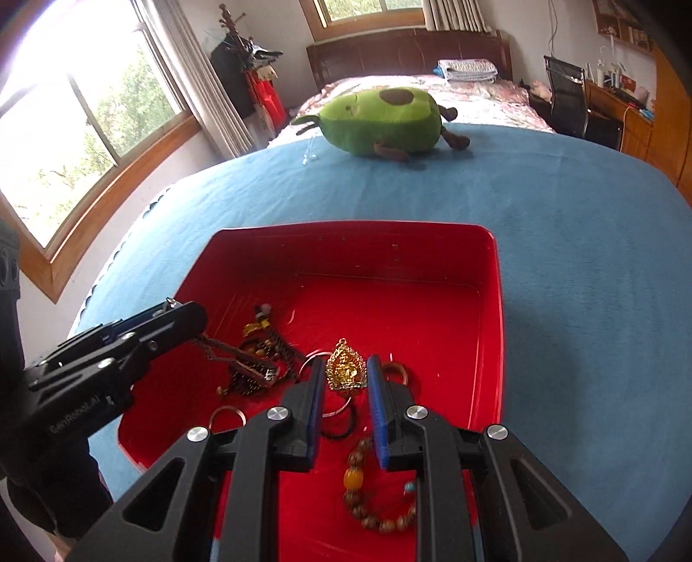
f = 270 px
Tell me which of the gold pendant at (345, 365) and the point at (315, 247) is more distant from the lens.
The point at (315, 247).
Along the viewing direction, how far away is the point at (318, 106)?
1.671 m.
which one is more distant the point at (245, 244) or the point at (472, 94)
The point at (472, 94).
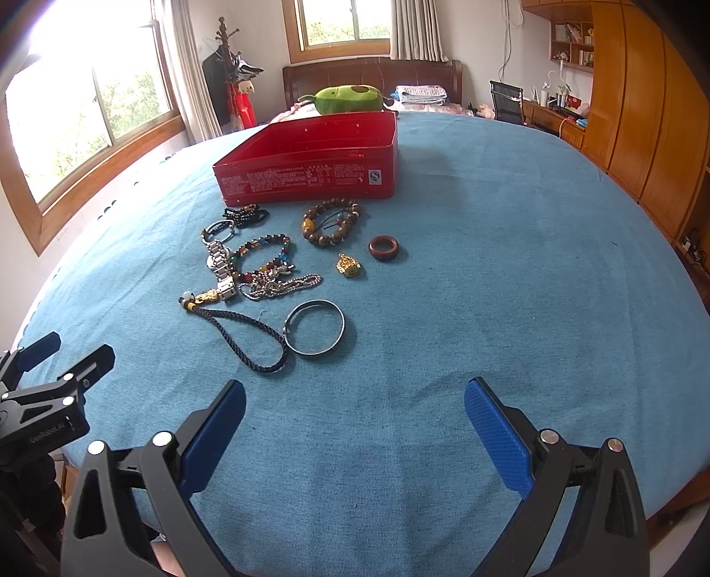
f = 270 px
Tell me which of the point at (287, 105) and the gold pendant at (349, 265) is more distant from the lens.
The point at (287, 105).
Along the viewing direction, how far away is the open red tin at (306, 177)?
0.307 m.
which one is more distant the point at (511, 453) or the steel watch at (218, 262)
The steel watch at (218, 262).
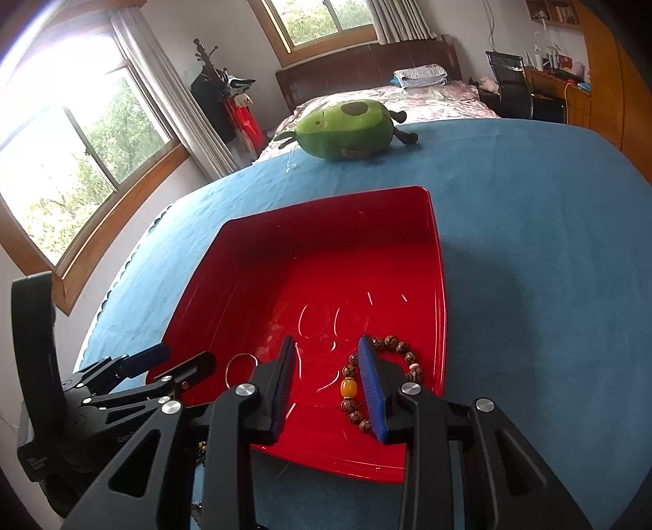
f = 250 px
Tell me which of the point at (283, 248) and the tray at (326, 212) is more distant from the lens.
The point at (283, 248).
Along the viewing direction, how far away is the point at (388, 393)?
0.078 m.
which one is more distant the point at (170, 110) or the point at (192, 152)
The point at (192, 152).
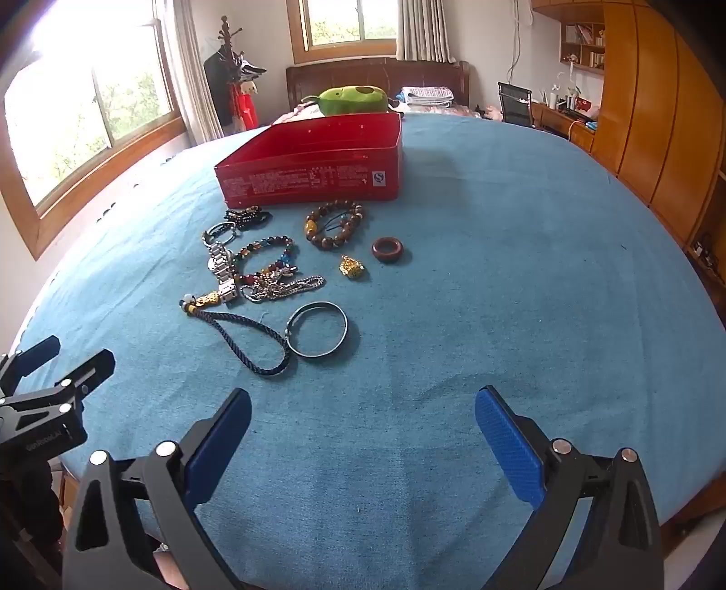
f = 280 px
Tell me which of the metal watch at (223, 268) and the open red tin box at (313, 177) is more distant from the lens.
The open red tin box.
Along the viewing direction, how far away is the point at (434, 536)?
0.113 m.
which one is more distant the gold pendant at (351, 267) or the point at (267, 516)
The gold pendant at (351, 267).
